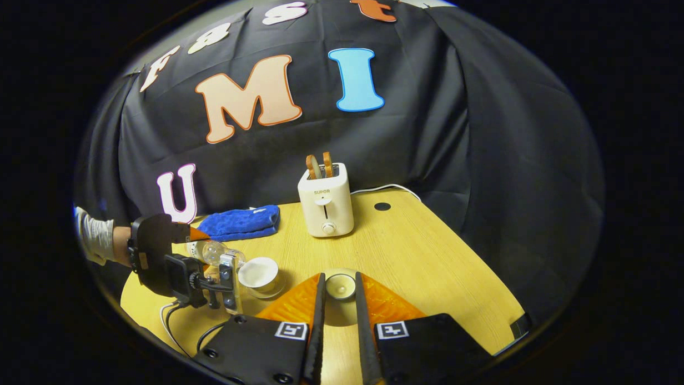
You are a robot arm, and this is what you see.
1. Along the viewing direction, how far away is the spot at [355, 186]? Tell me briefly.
Along the camera's viewing axis, the spot at [355, 186] is 676 mm out.
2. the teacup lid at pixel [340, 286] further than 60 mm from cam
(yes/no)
Yes
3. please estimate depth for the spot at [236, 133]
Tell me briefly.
Looking through the camera, the spot at [236, 133] is about 550 mm away.
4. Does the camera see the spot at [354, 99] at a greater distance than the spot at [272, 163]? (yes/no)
No
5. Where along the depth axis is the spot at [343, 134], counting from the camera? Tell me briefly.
Looking through the camera, the spot at [343, 134] is about 604 mm away.
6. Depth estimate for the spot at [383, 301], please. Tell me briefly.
The range from the camera to the spot at [383, 301] is 92 mm.
